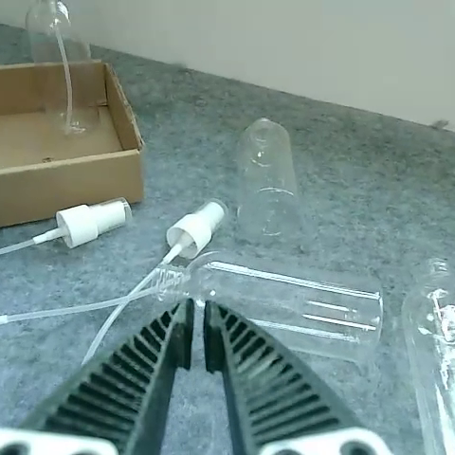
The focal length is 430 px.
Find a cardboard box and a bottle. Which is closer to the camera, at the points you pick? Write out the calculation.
Cardboard box: pixel (14, 171), depth: about 24.3 cm
Bottle: pixel (67, 75), depth: about 31.9 cm
Comparison: 24.3 < 31.9
Closer to the camera: cardboard box
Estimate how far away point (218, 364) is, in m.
0.113
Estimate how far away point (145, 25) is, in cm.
44.9
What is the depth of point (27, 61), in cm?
44.5
